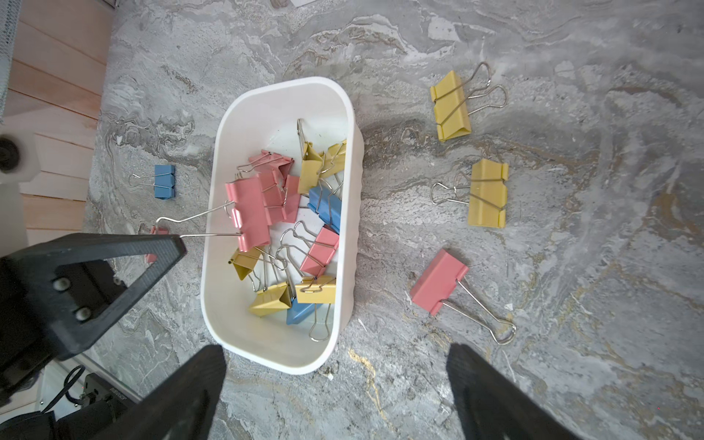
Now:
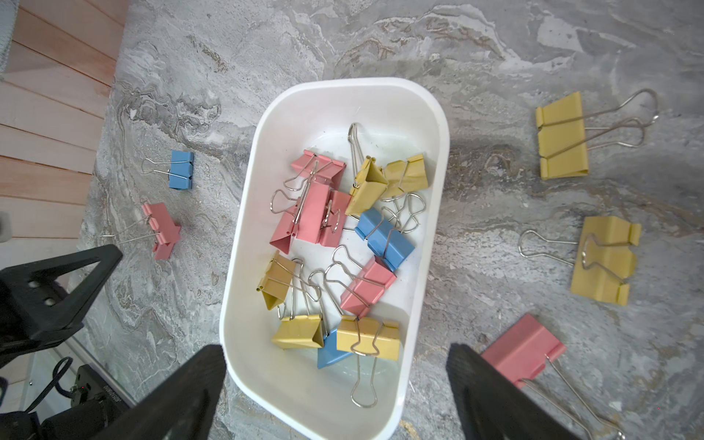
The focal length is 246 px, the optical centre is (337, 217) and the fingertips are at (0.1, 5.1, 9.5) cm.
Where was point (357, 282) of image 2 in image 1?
[311, 246]
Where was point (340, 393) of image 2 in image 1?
[304, 338]
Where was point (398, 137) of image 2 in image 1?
[332, 125]
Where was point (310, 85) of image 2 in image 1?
[254, 92]
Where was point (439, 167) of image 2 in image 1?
[348, 138]
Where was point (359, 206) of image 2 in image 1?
[305, 184]
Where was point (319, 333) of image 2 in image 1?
[286, 296]
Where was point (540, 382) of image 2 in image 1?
[456, 301]
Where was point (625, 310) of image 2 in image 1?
[507, 231]
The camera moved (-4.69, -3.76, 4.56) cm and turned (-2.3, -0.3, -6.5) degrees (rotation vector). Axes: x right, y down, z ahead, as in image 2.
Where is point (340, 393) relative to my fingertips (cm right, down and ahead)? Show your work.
Match in image 1: (304, 338)
Lens distortion: small
With the camera's turn undone = (304, 338) rotated by (2.3, 0.3, 6.5) degrees = (293, 322)
Parallax in y = 322 − 393 = -71 px
Pixels from centre = 322 − 217 = 105 px
Depth = (focal length × move down − pixels from centre × move ahead) / parallax = (246 × (-3.76) − 105 × 4.56) / (-71) = (-924.96 − 478.8) / (-71) = -1403.76 / (-71) = 19.8 cm
Right of the camera ≈ 0.3 cm
Down from the camera ≈ 13.3 cm
From the fingertips = (right, down, depth) − fingertips = (0.3, 13.3, 19.8) − (0.1, 5.1, 9.5) = (0.2, 8.2, 10.3) cm
Between the fingers? no
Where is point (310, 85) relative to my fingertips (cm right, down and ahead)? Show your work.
Match in image 1: (254, 92)
Lens distortion: small
With the camera's turn undone = (254, 92) rotated by (2.3, 0.3, 6.5) degrees = (269, 71)
Parallax in x = 269 − 310 = -41 px
Pixels from centre = 269 − 337 = -68 px
Depth = (focal length × move right − pixels from centre × move ahead) / parallax = (246 × (-4.69) − (-68) × 4.56) / (-41) = (-1153.74 − (-310.08)) / (-41) = -843.66 / (-41) = 20.6 cm
Right of the camera ≈ -2.2 cm
Down from the camera ≈ -10.2 cm
From the fingertips = (right, down, depth) − fingertips = (-2.2, -10.2, 20.6) − (0.1, 5.1, 9.5) = (-2.3, -15.3, 11.1) cm
Between the fingers? no
